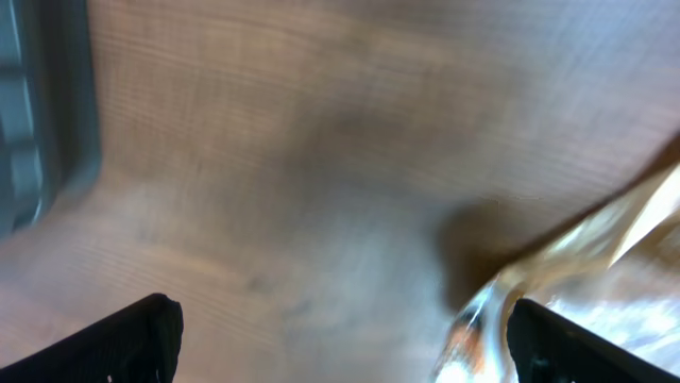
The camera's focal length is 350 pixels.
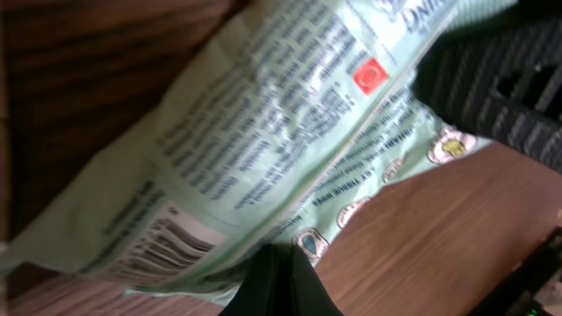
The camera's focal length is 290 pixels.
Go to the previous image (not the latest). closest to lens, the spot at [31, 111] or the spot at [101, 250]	the spot at [31, 111]
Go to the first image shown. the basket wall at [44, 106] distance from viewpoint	0.181 meters
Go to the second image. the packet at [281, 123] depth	0.062 meters
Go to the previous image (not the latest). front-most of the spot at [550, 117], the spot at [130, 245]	the spot at [550, 117]
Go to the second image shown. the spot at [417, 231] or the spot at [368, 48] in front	the spot at [368, 48]
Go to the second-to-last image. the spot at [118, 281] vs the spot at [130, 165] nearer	the spot at [130, 165]
